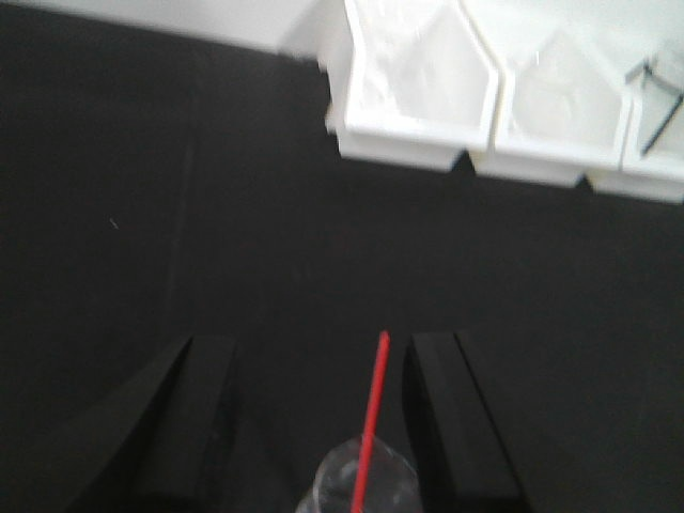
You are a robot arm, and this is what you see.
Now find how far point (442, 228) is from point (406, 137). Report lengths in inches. Just about 3.8 in.
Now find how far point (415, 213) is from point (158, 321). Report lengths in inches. Just about 10.7 in.
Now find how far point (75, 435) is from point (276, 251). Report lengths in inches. Just about 14.6 in.
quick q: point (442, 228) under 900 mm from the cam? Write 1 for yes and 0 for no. 1
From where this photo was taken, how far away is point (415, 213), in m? Depth: 0.529 m.
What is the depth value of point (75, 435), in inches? The camera is 3.0 in from point (75, 435).
